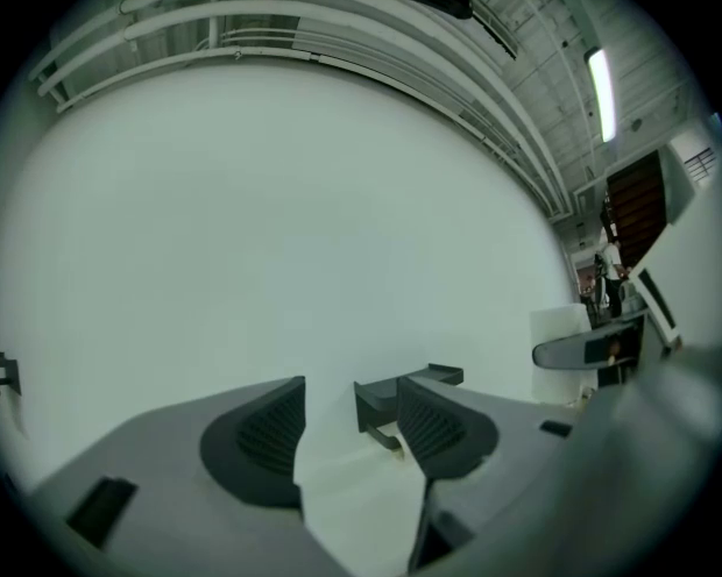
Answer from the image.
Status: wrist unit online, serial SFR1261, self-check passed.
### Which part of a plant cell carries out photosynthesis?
The chloroplast

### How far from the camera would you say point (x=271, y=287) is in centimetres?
roughly 26.5cm

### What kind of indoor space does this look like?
A workshop or industrial-style room

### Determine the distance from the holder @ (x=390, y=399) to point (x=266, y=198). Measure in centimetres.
roughly 40.3cm

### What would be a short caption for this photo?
Gripper facing a plain white wall

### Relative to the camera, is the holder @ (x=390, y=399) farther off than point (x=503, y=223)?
no

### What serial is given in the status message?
SFR1261

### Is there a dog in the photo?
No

